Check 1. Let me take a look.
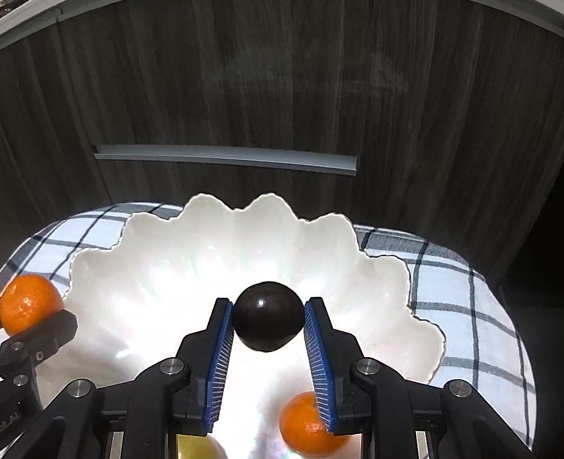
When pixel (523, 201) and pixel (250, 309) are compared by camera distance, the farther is pixel (523, 201).
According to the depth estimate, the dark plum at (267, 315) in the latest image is 111 mm from the camera.
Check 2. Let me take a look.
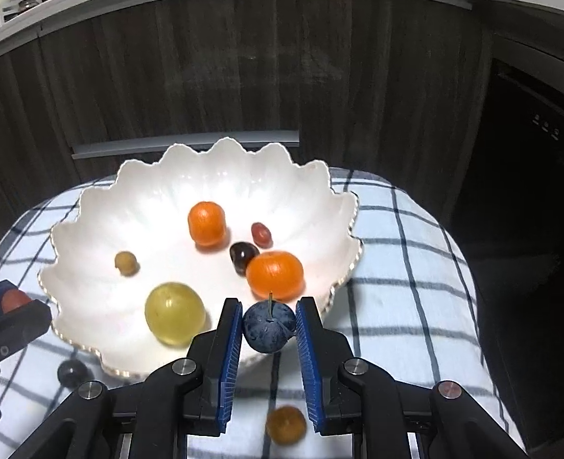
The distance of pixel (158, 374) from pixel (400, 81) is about 651 mm.
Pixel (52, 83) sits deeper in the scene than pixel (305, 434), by 359 mm.
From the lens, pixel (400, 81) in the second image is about 558 mm away.
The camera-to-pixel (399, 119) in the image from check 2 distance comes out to 614 mm.
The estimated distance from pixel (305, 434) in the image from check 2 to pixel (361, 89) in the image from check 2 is 594 mm.
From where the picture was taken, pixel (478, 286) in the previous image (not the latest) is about 270 mm away.
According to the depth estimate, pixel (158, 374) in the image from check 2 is 74 mm from the camera.
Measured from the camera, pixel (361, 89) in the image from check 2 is 576 mm away.
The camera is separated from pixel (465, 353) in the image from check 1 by 219 mm.
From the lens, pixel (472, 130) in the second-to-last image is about 450 mm away.
